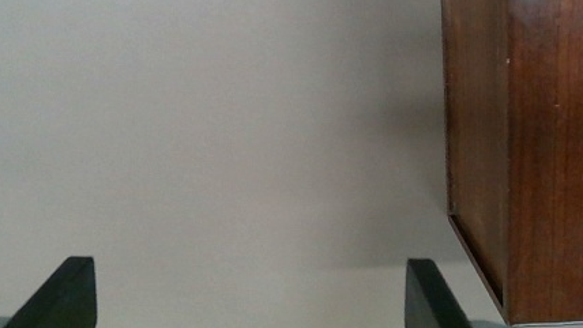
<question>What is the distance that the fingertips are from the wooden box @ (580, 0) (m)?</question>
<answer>approx. 0.345 m</answer>
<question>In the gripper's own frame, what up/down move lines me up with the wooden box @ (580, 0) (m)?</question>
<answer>0.106 m up</answer>
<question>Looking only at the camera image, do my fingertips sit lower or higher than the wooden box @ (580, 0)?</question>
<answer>lower</answer>
